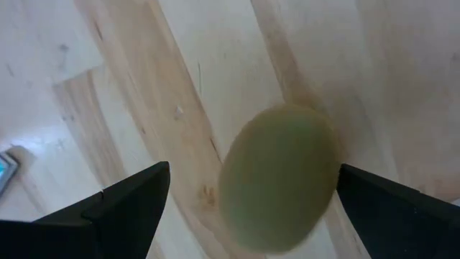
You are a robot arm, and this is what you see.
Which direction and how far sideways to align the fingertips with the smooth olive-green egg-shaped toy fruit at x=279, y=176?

1.0 centimeters to the right

